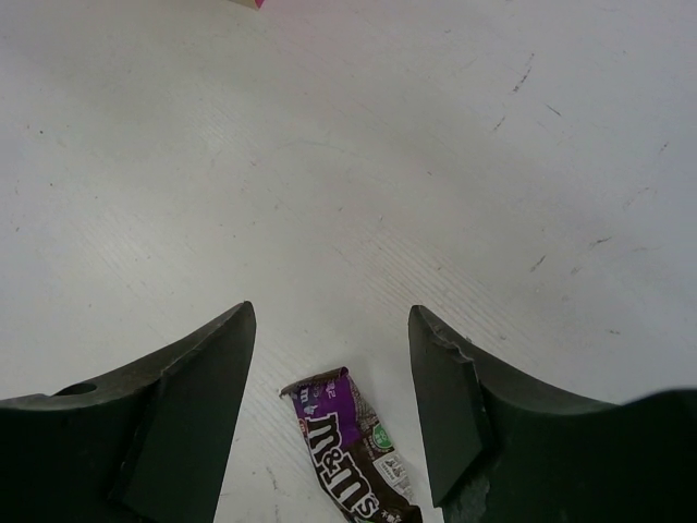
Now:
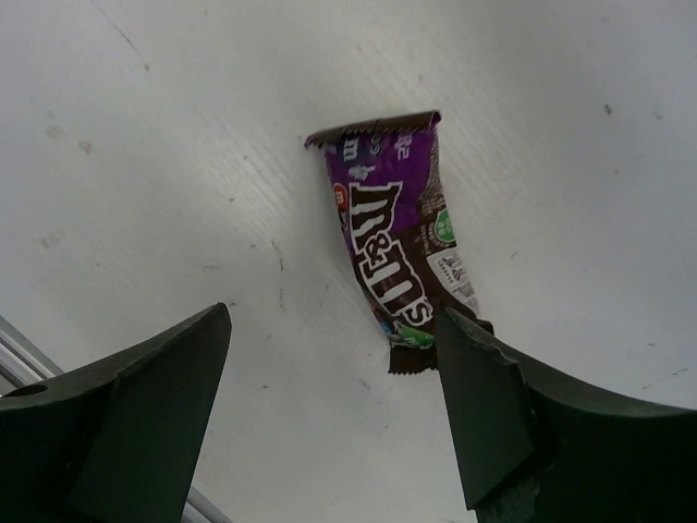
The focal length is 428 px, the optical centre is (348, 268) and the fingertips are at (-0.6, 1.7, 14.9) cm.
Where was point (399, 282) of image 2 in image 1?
[350, 484]
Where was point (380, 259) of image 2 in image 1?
[335, 468]
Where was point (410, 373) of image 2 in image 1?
out of view
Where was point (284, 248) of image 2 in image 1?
[276, 471]
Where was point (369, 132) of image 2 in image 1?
[310, 384]
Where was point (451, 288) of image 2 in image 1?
[392, 483]
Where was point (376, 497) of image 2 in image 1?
out of view
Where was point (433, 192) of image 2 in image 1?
[365, 413]
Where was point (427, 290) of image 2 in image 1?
[373, 487]
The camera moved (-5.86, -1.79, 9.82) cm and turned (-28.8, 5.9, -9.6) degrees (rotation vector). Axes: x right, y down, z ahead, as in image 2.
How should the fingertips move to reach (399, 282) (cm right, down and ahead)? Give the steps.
In image 1: (350, 484)
Lens distortion: small
With the camera's turn undone = (350, 484) rotated by (28.8, -5.9, 9.6) degrees = (292, 248)
Parallax in x = 292 - 399 = -107 px
Pixels from centre = 292 - 348 = -56 px
Depth = (focal length · move right - pixels from centre · move ahead) / parallax = (428 · (-5.86) - (-56) · 9.82) / (-107) = (-2508.08 - (-549.92)) / (-107) = -1958.16 / (-107) = 18.3 cm
Right of the camera = (x - centre x) · depth / focal length = (399 - 348) · 18.3 / 428 = 2.2 cm
Down from the camera = (y - centre y) · depth / focal length = (282 - 268) · 18.3 / 428 = 0.6 cm
From the fingertips = (right, down, depth) - fingertips = (2.2, 0.6, 18.3) - (-0.6, 1.7, 14.9) = (2.8, -1.1, 3.4) cm
Between the fingers? no
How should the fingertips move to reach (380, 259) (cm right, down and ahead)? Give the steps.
In image 1: (335, 468)
Lens distortion: small
With the camera's turn undone = (335, 468) rotated by (28.8, -5.9, 9.6) degrees = (280, 233)
Parallax in x = 280 - 380 = -100 px
Pixels from centre = 280 - 348 = -68 px
Depth = (focal length · move right - pixels from centre · move ahead) / parallax = (428 · (-5.86) - (-68) · 9.82) / (-100) = (-2508.08 - (-667.76)) / (-100) = -1840.32 / (-100) = 18.4 cm
Right of the camera = (x - centre x) · depth / focal length = (380 - 348) · 18.4 / 428 = 1.4 cm
Down from the camera = (y - centre y) · depth / focal length = (259 - 268) · 18.4 / 428 = -0.4 cm
From the fingertips = (right, down, depth) - fingertips = (1.4, -0.4, 18.4) - (-0.6, 1.7, 14.9) = (2.0, -2.1, 3.5) cm
Between the fingers? no
